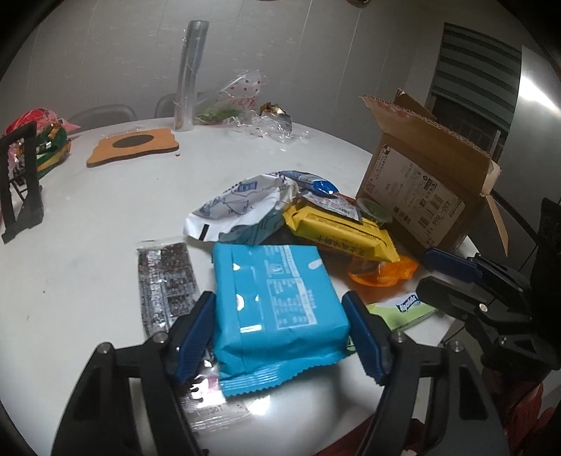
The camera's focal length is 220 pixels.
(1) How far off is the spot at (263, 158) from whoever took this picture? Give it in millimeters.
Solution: 380 millimeters.
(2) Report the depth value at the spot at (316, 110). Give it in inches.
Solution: 48.9 inches.
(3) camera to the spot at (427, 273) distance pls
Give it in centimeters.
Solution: 21.2 centimeters.
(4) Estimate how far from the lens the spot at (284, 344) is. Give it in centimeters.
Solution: 9.2 centimeters.
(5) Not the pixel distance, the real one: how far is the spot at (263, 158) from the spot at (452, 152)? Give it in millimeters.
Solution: 314 millimeters.
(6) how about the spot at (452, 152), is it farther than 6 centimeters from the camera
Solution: Yes.
